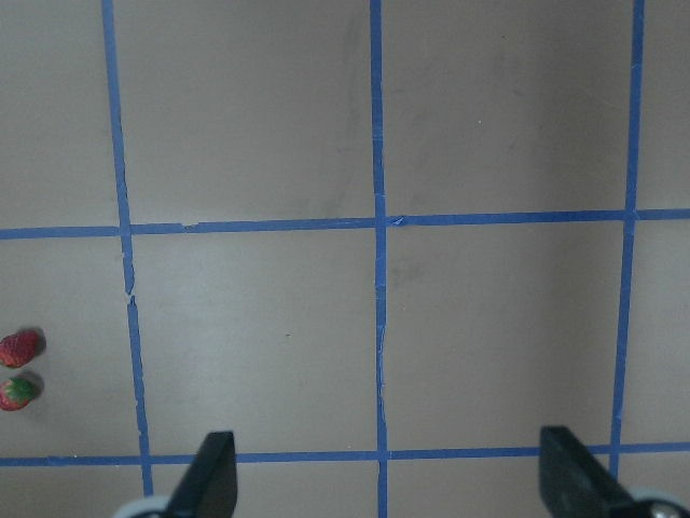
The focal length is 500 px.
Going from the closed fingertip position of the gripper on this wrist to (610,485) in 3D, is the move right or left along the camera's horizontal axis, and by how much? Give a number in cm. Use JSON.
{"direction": "right", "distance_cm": 4.7}

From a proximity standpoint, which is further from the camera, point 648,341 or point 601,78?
point 648,341

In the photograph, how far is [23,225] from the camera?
47.5 centimetres

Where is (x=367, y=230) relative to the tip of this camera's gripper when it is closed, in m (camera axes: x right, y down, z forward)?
(0.007, -0.087, 0.315)

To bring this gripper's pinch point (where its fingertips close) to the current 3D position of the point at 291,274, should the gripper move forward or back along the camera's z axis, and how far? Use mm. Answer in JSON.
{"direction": "forward", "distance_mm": 322}

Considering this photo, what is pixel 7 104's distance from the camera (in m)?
0.458

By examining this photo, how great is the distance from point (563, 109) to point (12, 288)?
549mm

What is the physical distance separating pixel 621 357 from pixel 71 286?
0.543m

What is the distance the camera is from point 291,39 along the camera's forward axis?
449mm

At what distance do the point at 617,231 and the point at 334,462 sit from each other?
35.9 centimetres

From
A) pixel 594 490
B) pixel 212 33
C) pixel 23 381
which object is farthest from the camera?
pixel 23 381

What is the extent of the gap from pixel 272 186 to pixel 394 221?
11.9 cm

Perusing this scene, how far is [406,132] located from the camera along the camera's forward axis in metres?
0.461

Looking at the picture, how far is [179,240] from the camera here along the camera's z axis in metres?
0.477

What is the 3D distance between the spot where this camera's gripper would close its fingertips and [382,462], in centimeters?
38.4

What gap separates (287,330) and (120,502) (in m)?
0.257

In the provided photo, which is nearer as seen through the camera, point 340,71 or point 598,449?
point 340,71

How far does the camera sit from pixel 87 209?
472 millimetres

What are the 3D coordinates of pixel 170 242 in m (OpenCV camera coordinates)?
(-0.167, -0.018, 0.478)

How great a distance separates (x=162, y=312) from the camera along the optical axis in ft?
1.602

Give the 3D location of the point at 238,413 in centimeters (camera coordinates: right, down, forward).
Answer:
(-10.9, 15.4, 50.5)

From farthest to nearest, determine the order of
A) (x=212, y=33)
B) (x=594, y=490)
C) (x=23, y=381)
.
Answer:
(x=23, y=381) > (x=212, y=33) > (x=594, y=490)

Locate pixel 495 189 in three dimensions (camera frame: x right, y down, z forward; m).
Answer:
(0.140, -0.067, 0.469)

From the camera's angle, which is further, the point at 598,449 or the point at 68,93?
the point at 598,449

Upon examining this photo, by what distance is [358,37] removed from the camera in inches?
17.65

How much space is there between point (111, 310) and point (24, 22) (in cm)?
27.3

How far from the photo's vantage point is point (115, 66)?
0.452 m
